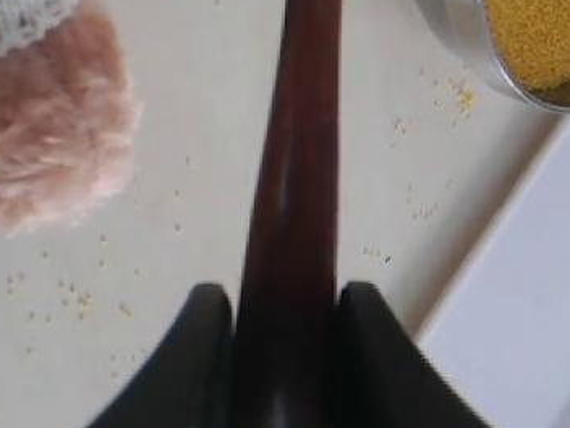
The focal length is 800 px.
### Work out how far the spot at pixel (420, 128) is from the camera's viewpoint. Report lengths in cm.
35.3 centimetres.

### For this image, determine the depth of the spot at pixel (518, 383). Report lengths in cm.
47.0 centimetres.

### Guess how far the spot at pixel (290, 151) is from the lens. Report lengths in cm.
10.8 centimetres.

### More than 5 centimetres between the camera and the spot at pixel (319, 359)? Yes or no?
Yes.

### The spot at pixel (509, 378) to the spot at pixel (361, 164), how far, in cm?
19.1 centimetres.

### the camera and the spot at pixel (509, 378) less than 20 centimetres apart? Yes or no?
No.

